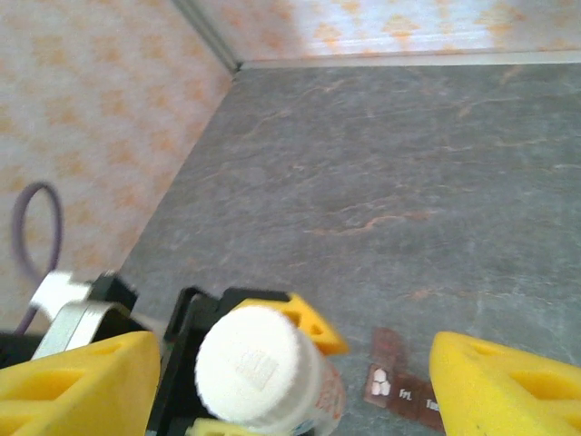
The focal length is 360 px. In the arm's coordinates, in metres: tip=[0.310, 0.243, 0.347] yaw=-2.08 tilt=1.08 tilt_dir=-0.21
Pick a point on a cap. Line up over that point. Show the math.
Cap: pixel (248, 363)
Spot straight below the gripper: (457, 408)
Gap right in the picture ≈ -0.030 m
Gap up in the picture ≈ 0.002 m
Picture right, in the arm's axes = (cos(yaw), sin(yaw)) = (cos(-2.08), sin(-2.08)) = (-0.487, -0.873)
Picture up, in the arm's axes = (-sin(yaw), cos(yaw)) = (0.873, -0.487)
Move = gap right * picture right + gap up * picture up = -0.030 * (-0.487, -0.873) + 0.002 * (0.873, -0.487) = (0.016, 0.025) m
Target = tip + move = (0.310, 0.243) + (0.016, 0.025) = (0.326, 0.268) m
Length of the move = sqrt(0.016^2 + 0.025^2) = 0.030 m
Already lined up (within 0.02 m)? 0.030 >= 0.02, so no
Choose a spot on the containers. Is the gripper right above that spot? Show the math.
Containers: pixel (404, 392)
Spot straight below the gripper: (457, 408)
Gap right in the picture ≈ -0.042 m
Gap up in the picture ≈ 0.014 m
Picture right, in the arm's axes = (cos(yaw), sin(yaw)) = (cos(-2.08), sin(-2.08)) = (-0.487, -0.873)
Picture up, in the arm's axes = (-sin(yaw), cos(yaw)) = (0.873, -0.487)
Move = gap right * picture right + gap up * picture up = -0.042 * (-0.487, -0.873) + 0.014 * (0.873, -0.487) = (0.033, 0.030) m
Target = tip + move = (0.310, 0.243) + (0.033, 0.030) = (0.343, 0.273) m
Length of the move = sqrt(0.033^2 + 0.030^2) = 0.045 m
Lined up (within 0.02 m)? 0.045 >= 0.02, so no
